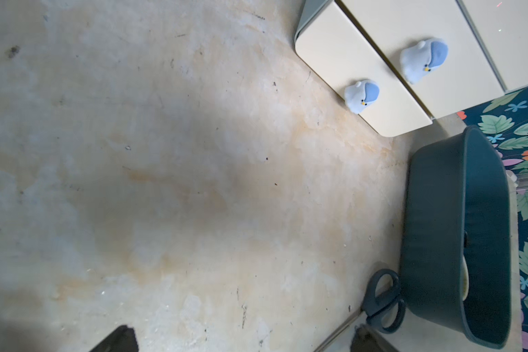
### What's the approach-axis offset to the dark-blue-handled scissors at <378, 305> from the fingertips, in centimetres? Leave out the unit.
11.6

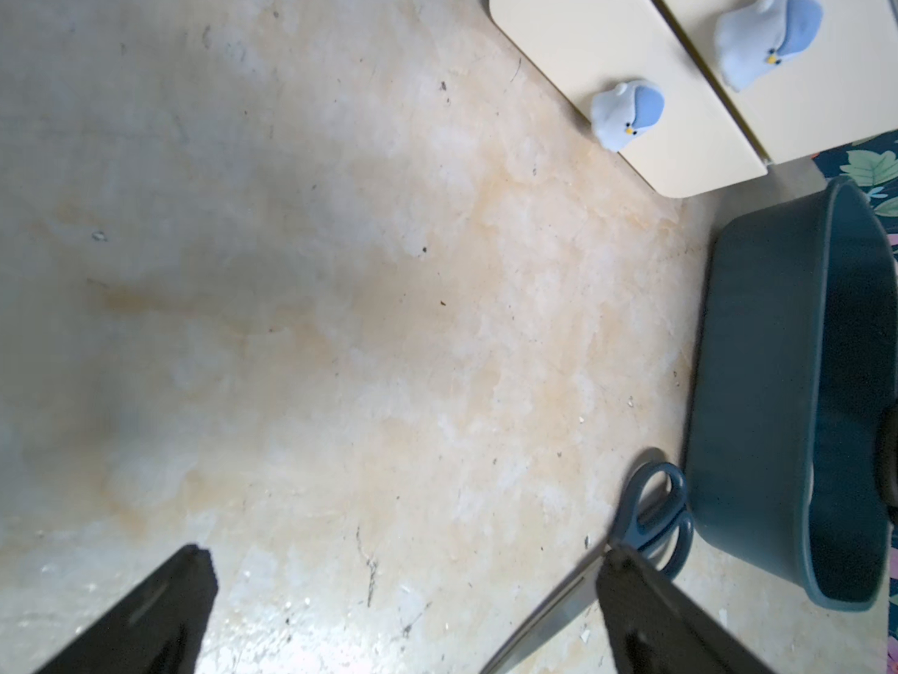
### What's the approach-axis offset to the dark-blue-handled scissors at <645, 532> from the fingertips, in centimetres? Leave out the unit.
9.6

